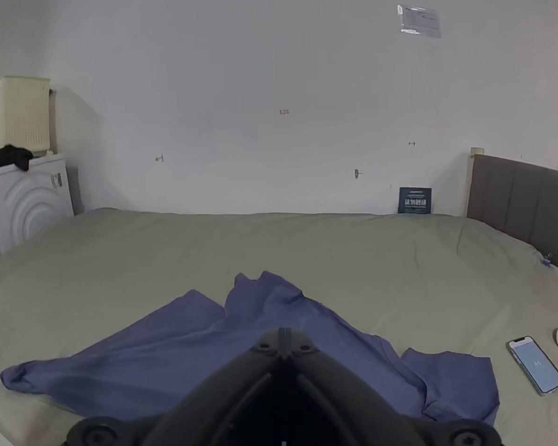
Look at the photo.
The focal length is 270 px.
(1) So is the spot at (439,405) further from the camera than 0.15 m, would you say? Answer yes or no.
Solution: yes
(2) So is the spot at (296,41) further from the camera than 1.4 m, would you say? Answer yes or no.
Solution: no
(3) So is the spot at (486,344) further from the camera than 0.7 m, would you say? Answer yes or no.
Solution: no
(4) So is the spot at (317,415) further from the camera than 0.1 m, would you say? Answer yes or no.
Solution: no
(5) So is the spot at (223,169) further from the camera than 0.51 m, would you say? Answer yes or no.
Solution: yes
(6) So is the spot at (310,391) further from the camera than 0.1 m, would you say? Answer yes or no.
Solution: no
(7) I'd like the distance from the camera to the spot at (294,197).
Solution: The spot at (294,197) sits 1.257 m from the camera.
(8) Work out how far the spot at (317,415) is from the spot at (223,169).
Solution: The segment joining the spot at (317,415) and the spot at (223,169) has a length of 1.250 m.
